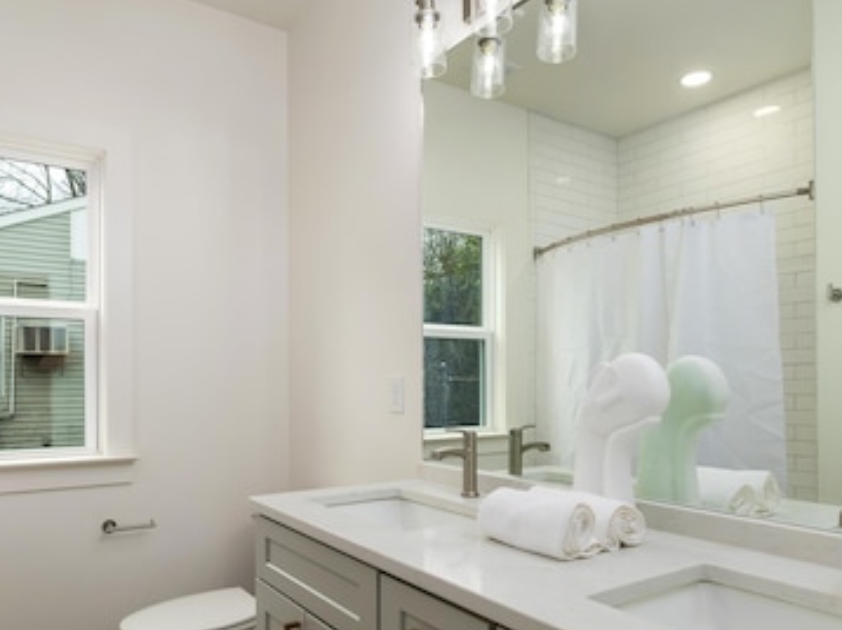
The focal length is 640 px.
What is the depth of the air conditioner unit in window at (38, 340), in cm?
233.6
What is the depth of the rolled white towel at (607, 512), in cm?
114.6
